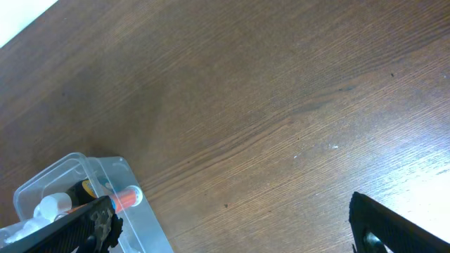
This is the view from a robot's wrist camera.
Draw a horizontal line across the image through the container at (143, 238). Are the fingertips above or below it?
In the image, the fingertips are above the container at (143, 238).

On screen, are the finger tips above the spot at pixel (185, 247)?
Yes.

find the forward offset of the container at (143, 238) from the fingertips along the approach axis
Still 15.6 centimeters.

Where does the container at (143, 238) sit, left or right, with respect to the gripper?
Left for the container at (143, 238).

